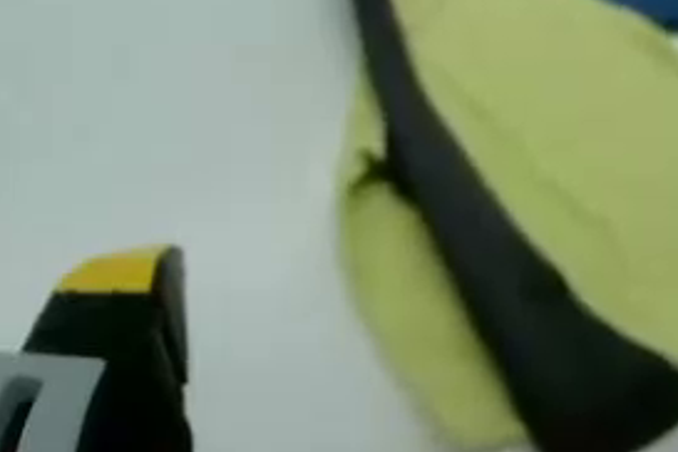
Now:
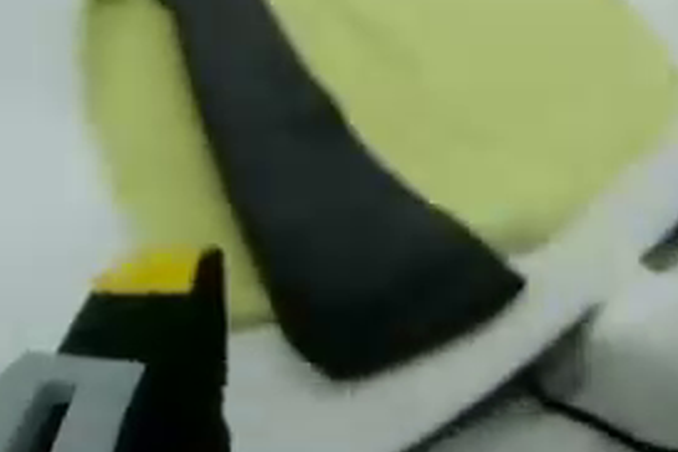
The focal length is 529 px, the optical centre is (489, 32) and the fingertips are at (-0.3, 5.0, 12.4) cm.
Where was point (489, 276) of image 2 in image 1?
out of view
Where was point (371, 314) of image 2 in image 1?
[592, 424]
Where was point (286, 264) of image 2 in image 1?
[539, 399]
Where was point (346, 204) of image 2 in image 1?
[568, 343]
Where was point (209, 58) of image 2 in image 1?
[460, 247]
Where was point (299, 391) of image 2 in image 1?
out of view
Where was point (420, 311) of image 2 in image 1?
[629, 420]
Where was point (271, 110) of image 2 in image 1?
[508, 281]
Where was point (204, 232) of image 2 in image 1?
[466, 380]
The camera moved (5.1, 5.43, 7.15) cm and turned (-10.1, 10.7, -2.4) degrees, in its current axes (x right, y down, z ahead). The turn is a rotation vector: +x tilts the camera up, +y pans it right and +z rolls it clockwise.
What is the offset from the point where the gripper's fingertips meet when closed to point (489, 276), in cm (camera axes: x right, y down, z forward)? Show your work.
Match in image 1: out of view, so can't triangulate
Depth ≈ 21.2 cm
Right of the camera ≈ 0.0 cm
Down from the camera ≈ 10.6 cm
Offset = (right, down, depth) − fingertips = (0.0, 10.6, 21.2) − (-0.3, 5.0, 12.4) = (0.3, 5.6, 8.8) cm
Between the fingers? no
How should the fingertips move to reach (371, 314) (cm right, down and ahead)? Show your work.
Match in image 1: (592, 424)
Lens distortion: too large to triangulate
Depth ≈ 18.3 cm
Right of the camera ≈ -4.7 cm
Down from the camera ≈ 11.1 cm
Offset = (right, down, depth) − fingertips = (-4.7, 11.1, 18.3) − (-0.3, 5.0, 12.4) = (-4.4, 6.1, 5.9) cm
Between the fingers? no
